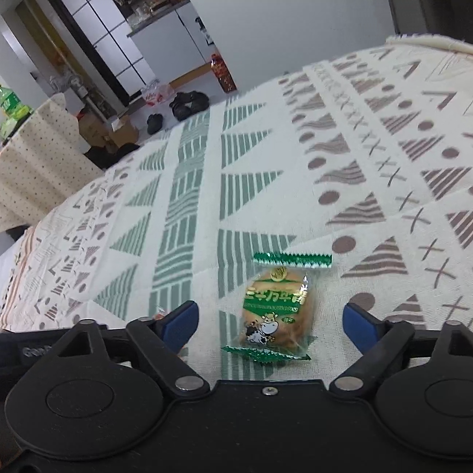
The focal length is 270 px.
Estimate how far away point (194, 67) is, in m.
2.100
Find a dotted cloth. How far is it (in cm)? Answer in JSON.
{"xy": [40, 168], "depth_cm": 60.7}
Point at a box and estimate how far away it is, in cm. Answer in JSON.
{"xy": [126, 133], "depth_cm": 169.1}
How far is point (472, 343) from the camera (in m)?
0.065
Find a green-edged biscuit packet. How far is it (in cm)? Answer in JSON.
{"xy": [277, 306], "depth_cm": 16.6}
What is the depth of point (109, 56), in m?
2.149
